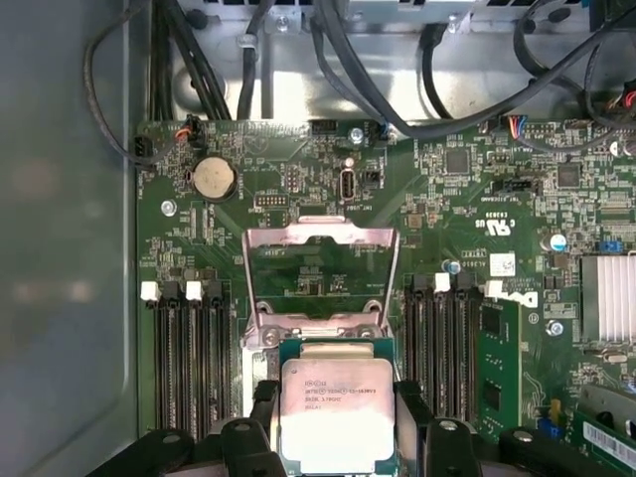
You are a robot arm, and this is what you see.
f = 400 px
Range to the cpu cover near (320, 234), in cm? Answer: 19.5 cm.
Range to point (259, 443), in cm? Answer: 10.1 cm.
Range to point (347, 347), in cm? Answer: 15.9 cm.
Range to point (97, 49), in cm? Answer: 16.5 cm.
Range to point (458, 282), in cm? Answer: 18.1 cm.
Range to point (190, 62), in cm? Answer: 20.6 cm.
